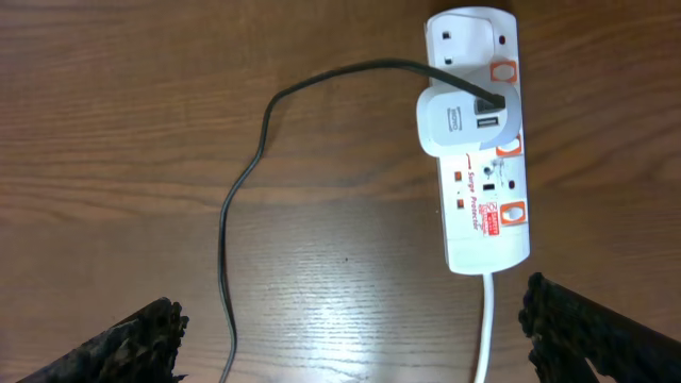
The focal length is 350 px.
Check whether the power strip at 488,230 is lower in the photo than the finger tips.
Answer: No.
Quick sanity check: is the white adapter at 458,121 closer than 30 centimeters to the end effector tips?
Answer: yes
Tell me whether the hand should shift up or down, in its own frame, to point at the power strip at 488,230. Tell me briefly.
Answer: Shift down.
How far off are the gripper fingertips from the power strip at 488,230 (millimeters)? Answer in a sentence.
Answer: Distance from the claw tips to the power strip at 488,230 is estimated at 213 millimeters.
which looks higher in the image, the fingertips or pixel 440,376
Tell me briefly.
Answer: The fingertips are higher in the image.
